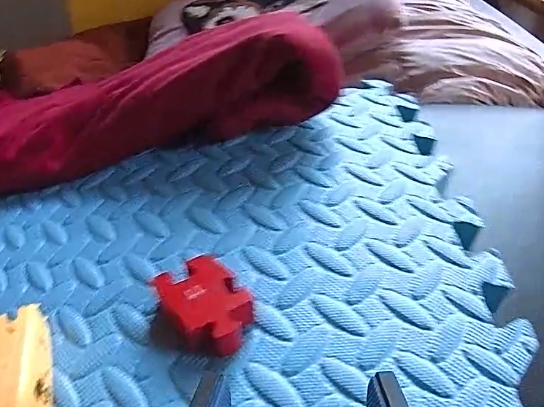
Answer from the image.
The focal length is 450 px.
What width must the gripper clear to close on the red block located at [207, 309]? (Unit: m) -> Approx. 0.034 meters
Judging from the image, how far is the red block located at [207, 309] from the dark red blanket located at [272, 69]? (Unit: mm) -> Approx. 159 millimeters
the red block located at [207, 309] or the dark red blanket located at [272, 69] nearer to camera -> The red block
